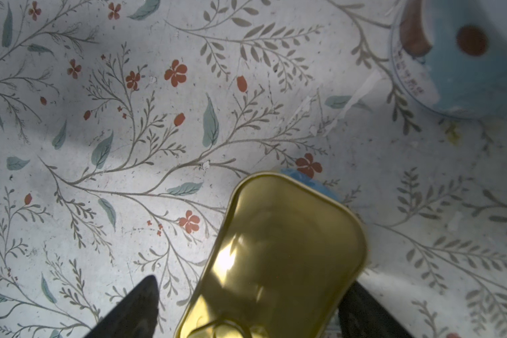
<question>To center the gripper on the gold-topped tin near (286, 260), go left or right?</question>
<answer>Right.</answer>
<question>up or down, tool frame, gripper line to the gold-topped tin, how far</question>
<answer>Up by 1.7 centimetres.</answer>
